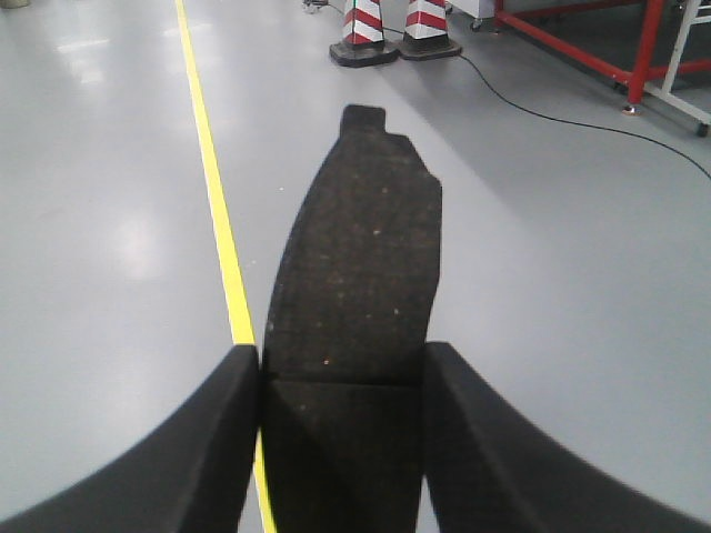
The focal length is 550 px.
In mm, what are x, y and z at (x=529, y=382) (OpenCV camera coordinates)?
(458, 342, 1354)

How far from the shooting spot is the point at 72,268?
181.2 centimetres

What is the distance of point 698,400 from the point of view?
4.230 feet

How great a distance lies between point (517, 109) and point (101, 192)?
190.4 cm

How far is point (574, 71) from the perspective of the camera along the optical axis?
2983 mm

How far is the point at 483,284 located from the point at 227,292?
778mm

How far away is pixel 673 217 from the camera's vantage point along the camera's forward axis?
1.882 m

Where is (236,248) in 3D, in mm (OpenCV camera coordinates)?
(-361, 17, 1854)

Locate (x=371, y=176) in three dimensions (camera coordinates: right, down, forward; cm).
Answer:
(0.6, -1.5, 11.9)

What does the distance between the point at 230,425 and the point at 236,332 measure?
1482 millimetres

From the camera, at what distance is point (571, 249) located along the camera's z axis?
176.8cm

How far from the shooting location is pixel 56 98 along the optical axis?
9.946 ft

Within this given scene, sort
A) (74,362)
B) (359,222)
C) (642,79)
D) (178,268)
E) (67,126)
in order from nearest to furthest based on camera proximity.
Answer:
(359,222) → (74,362) → (178,268) → (642,79) → (67,126)

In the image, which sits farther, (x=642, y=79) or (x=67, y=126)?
(x=67, y=126)

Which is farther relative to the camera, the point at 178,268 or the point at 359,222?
the point at 178,268

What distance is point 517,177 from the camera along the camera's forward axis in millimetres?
2144

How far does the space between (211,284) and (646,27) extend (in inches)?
81.44

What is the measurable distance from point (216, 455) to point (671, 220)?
2.109 meters

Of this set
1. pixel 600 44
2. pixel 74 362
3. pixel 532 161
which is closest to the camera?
pixel 74 362

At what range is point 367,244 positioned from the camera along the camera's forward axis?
11.6 cm

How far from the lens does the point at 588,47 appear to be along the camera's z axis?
3164 mm

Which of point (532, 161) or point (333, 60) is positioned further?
point (333, 60)

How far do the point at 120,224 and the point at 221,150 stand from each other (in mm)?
620
